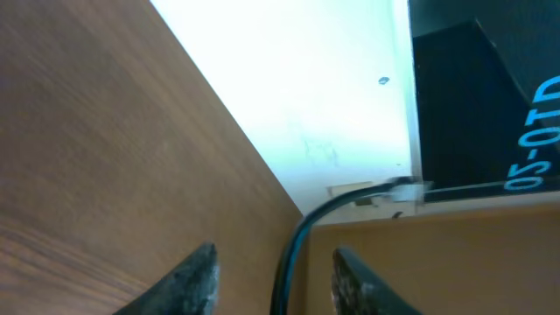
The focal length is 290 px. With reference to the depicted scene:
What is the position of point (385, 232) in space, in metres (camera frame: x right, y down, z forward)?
(0.356, 0.253, 0.962)

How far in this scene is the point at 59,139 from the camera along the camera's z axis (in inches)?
12.00

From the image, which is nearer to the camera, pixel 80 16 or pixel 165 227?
pixel 80 16

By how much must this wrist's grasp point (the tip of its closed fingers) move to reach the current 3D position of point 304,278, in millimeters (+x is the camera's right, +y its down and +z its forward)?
(77, 361, 830)

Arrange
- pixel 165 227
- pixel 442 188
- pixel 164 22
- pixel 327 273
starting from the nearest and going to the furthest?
pixel 165 227 < pixel 164 22 < pixel 442 188 < pixel 327 273

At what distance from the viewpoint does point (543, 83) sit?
0.552m

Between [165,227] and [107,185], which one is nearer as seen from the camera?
[107,185]

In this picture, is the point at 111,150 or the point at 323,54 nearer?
the point at 111,150

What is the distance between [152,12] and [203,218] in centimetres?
35.9

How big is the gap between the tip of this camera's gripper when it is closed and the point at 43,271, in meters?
0.299

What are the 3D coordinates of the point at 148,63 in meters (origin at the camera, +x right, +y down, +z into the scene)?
(-0.207, -0.148, 0.442)

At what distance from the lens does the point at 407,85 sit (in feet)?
1.830

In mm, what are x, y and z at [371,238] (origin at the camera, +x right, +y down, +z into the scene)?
(309, 275, 966)

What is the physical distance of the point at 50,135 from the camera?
297 mm

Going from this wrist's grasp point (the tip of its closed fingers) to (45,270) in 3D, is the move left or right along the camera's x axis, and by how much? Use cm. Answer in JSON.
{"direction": "left", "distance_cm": 22.8}

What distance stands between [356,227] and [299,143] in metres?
0.462

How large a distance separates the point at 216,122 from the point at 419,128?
475mm

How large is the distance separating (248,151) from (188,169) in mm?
227

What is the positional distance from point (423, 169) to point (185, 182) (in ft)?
2.147

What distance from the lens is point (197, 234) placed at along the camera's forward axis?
0.484m

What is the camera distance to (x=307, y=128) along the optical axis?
0.671m

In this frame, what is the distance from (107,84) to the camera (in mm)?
370

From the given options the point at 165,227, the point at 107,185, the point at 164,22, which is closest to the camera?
the point at 107,185

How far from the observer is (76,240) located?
30.4 cm

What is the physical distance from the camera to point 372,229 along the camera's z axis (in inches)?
38.76

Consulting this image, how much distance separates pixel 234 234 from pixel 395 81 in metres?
0.443

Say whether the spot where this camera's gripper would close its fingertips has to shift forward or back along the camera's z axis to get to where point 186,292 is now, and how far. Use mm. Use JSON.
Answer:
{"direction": "back", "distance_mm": 32}
